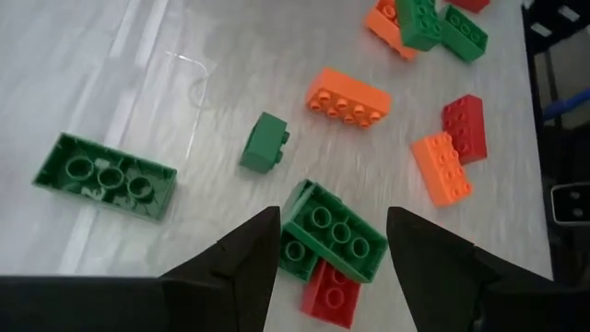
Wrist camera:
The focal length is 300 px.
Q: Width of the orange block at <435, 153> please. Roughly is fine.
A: 35 millimeters
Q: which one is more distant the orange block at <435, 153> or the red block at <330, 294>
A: The orange block
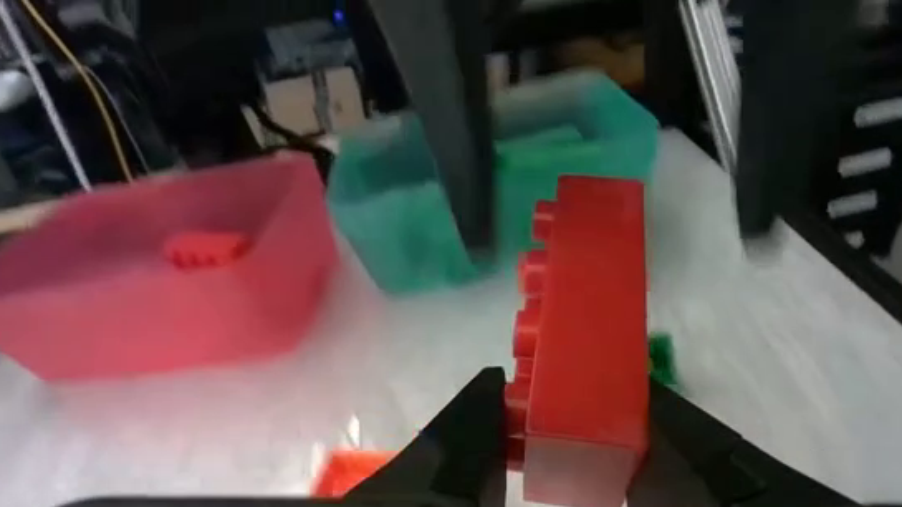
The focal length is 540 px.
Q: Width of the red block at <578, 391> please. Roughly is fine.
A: 23 millimeters
